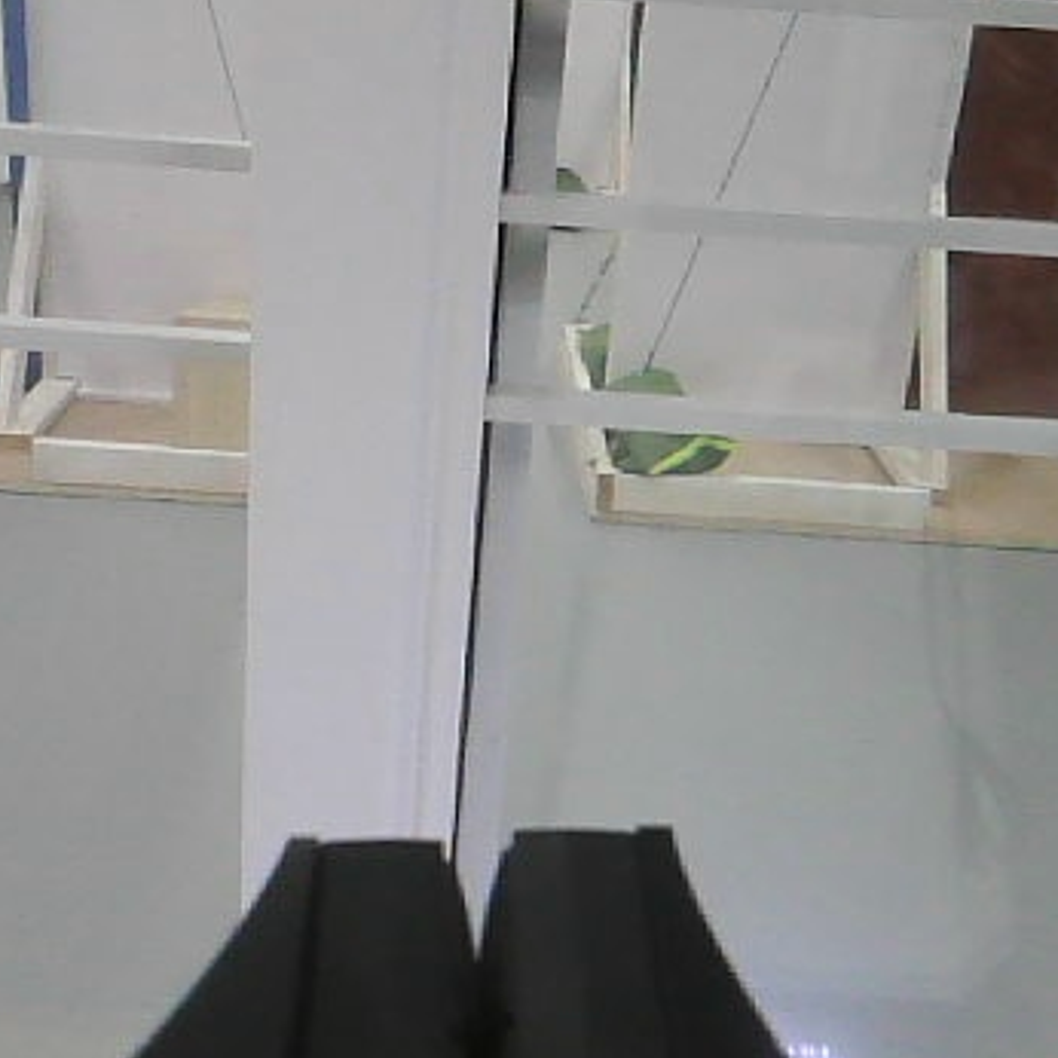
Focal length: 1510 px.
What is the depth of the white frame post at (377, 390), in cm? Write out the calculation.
True size ≈ 7.3 cm
Edge pixels: (256, 387), (485, 394)
Apparent size = √((485 - 256)² + (394 - 387)²) = 229 px
Depth = focal length · true size / apparent size = 1510 · 7.3 / 229 = 48.1 cm
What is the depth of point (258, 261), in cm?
47.2
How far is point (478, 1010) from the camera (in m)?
0.093
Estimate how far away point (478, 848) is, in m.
0.571
